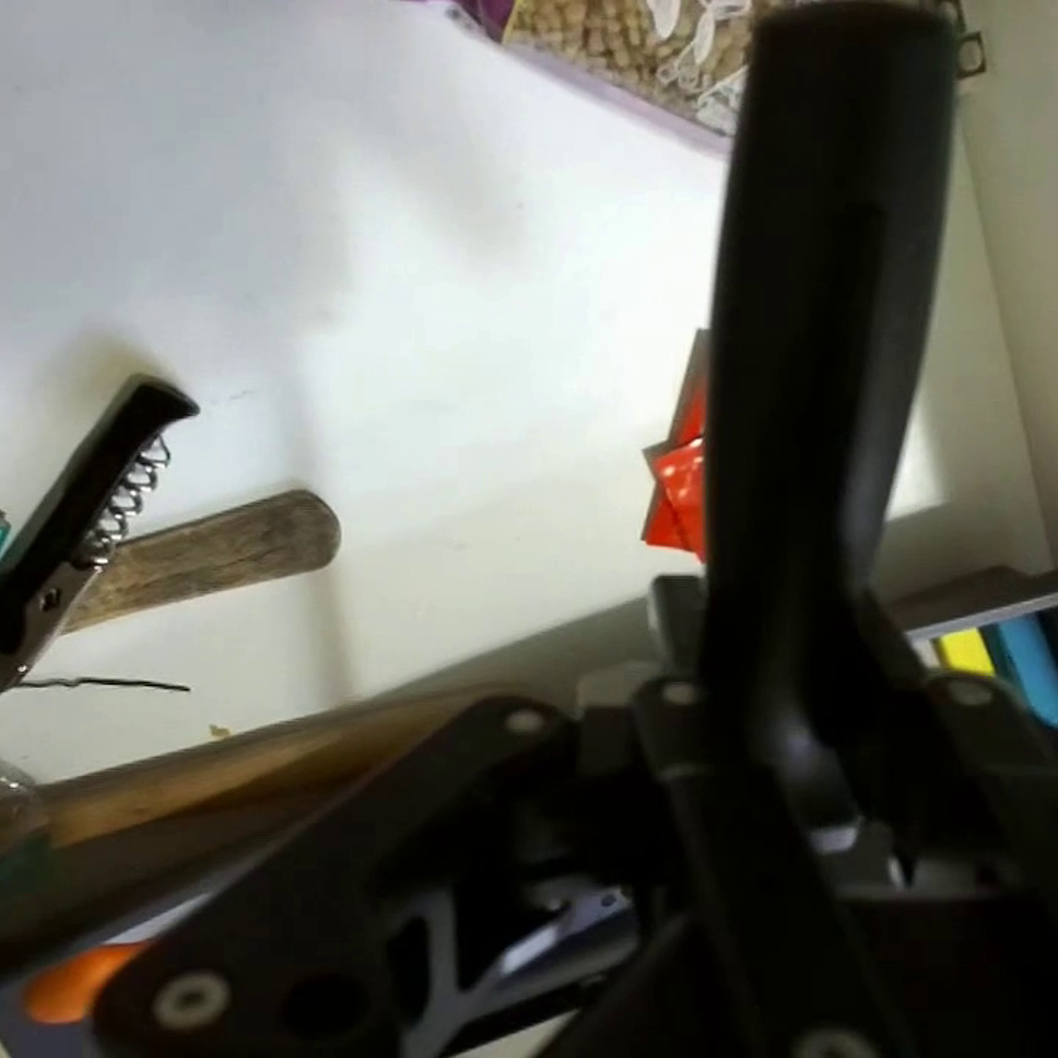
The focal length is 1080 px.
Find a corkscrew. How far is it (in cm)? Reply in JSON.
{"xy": [65, 545], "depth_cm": 35.4}
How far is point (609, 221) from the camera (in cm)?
34.8
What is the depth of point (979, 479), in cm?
39.6
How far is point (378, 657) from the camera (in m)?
0.398
